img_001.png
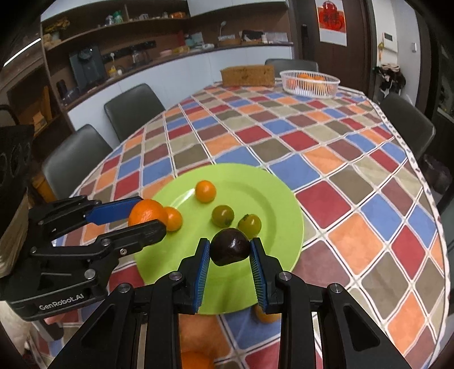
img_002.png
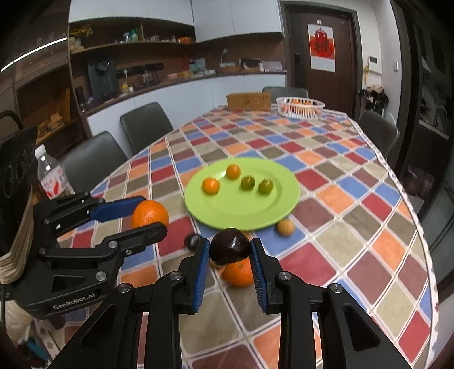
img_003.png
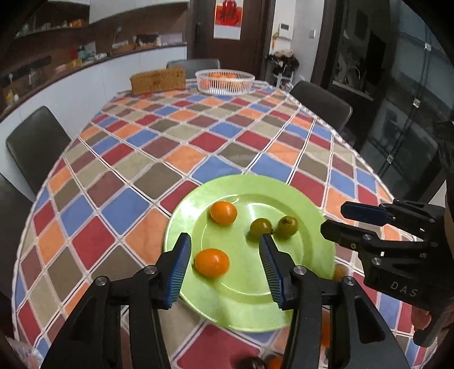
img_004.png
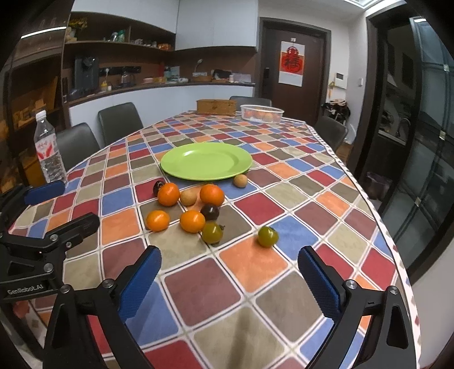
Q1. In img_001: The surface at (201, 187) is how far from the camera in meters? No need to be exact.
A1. 0.24

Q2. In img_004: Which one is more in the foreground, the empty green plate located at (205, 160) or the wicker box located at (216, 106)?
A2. empty green plate

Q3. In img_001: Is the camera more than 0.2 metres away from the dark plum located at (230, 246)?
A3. Nope.

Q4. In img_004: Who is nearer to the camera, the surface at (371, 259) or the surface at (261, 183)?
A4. surface at (371, 259)

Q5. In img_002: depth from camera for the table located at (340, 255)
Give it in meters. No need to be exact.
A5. 0.21

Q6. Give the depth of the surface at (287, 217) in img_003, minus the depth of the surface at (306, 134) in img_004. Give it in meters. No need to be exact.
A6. -0.59

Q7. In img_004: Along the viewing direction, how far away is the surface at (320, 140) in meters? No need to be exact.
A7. 0.71

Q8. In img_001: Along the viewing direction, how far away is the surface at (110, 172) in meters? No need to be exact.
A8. 0.39

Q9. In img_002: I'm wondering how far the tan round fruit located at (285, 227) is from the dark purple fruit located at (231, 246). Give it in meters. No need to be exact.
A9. 0.16

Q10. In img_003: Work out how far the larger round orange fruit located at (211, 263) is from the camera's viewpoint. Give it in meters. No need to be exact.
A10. 0.17

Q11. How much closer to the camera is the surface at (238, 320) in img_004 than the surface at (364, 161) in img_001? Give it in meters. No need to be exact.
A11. 0.13

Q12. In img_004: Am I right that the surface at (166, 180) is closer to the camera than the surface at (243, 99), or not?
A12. Yep.

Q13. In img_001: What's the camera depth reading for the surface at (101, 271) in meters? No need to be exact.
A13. 0.07

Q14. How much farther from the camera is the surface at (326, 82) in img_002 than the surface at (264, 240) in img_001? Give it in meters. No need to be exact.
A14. 1.47

